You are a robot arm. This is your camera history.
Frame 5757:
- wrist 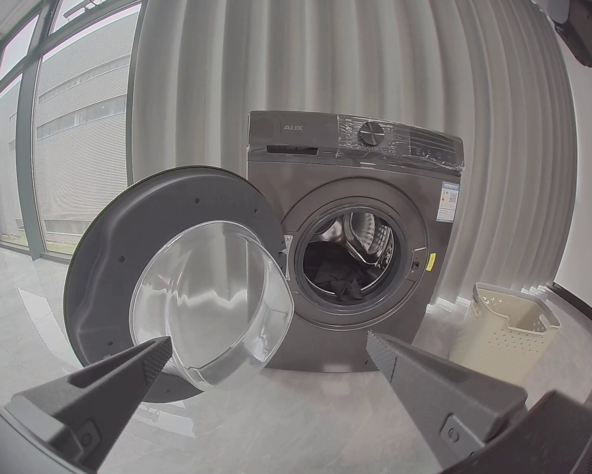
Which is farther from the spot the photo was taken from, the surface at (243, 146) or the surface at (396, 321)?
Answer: My answer is the surface at (243, 146).
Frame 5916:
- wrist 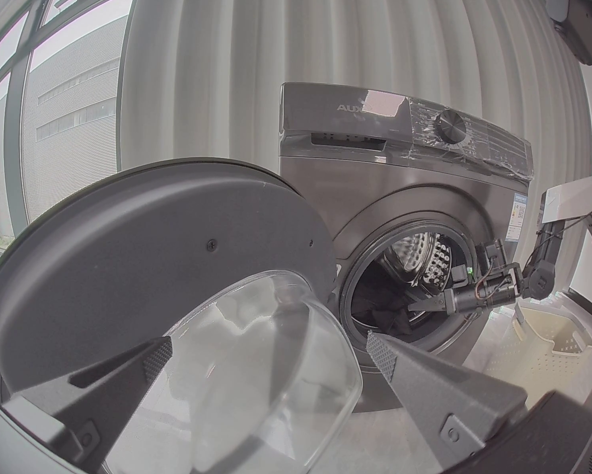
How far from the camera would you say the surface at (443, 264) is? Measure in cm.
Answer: 61.7 centimeters or so.
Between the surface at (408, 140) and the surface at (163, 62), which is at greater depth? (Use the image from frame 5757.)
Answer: The more distant is the surface at (163, 62).
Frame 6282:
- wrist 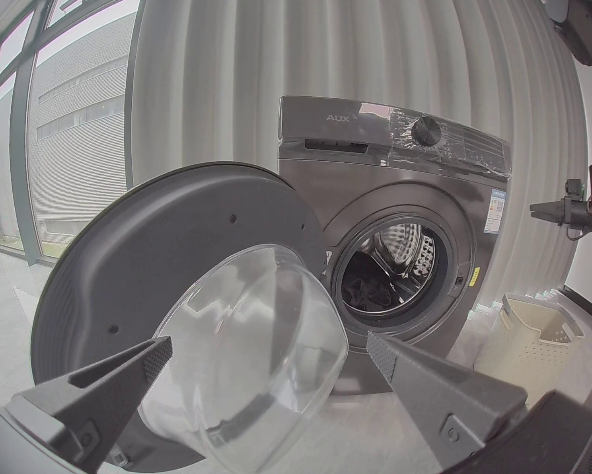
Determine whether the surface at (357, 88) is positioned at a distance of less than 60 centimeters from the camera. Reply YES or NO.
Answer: NO
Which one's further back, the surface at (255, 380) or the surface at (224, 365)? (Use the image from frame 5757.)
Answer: Farther: the surface at (255, 380)
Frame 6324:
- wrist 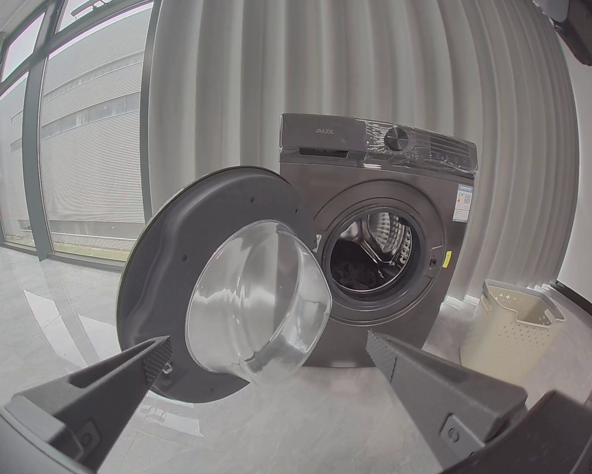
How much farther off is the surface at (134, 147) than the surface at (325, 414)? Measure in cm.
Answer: The surface at (134, 147) sits 44.7 centimeters further back.
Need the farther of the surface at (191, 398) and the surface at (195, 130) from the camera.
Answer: Looks like the surface at (195, 130).
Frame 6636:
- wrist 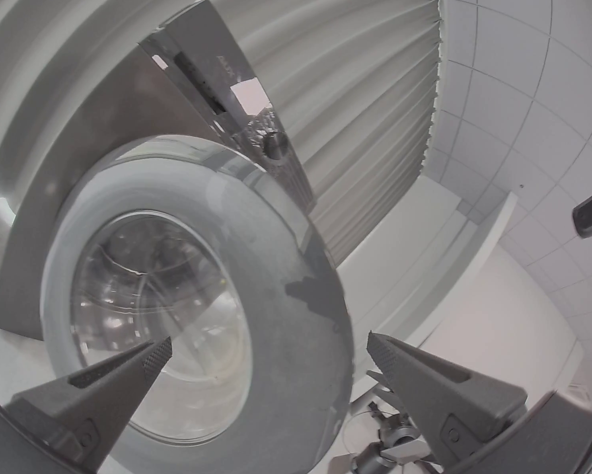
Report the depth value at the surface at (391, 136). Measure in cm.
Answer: Around 153.1 centimeters.
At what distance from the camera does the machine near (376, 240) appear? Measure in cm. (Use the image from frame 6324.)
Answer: About 88.4 centimeters from the camera.
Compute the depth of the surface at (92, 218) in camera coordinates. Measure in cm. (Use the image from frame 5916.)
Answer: It's roughly 6.2 centimeters from the lens.
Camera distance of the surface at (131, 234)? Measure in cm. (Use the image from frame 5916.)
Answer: About 7.3 centimeters from the camera.
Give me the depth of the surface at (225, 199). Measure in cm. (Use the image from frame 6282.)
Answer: Roughly 16.4 centimeters.
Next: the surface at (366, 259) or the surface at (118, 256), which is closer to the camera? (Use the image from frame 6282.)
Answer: The surface at (118, 256) is in front.
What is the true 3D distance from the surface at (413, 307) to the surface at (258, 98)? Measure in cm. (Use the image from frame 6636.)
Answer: Estimated: 289.1 centimeters.
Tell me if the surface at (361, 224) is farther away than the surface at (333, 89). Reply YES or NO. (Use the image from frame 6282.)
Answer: NO
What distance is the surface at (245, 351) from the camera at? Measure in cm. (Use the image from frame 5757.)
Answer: 30.1 centimeters.
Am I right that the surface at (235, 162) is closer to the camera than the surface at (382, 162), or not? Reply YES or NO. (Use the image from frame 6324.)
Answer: NO
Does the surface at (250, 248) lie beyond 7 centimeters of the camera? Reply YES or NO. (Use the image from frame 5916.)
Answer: YES
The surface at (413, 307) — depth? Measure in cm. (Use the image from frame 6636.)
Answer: About 245.5 centimeters.
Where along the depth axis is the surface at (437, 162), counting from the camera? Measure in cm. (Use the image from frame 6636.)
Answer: Depth: 235.0 centimeters.
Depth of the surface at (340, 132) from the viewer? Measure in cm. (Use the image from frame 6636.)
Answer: 113.0 centimeters, roughly.
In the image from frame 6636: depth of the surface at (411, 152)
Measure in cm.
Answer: That's 201.2 centimeters.
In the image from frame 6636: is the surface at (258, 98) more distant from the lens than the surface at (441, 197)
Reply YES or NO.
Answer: NO
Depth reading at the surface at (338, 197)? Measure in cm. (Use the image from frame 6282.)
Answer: 40.4 centimeters.
